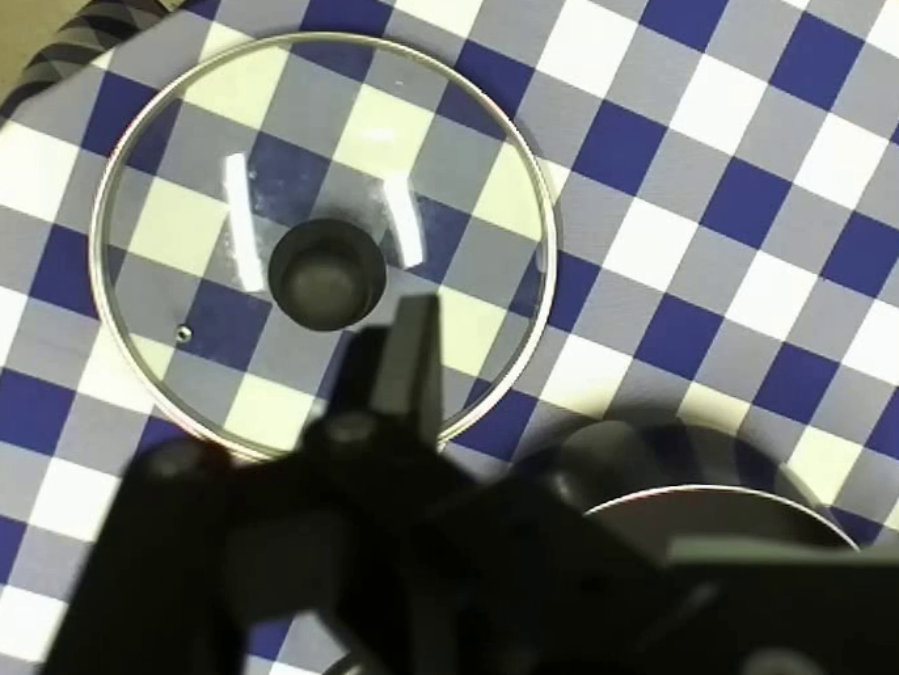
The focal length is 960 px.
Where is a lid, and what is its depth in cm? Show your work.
Pixel: (324, 184)
Edges: (91, 264), (552, 219)
Apparent span = √((552 − 91)² + (264 − 219)²) = 463 px
Real span ≈ 24.7 cm
Distance = focal length × real span / apparent span = 960 × 24.7 / 463 = 51.2 cm
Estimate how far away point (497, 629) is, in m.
0.089
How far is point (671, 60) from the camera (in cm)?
51.9
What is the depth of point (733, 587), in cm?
9.0
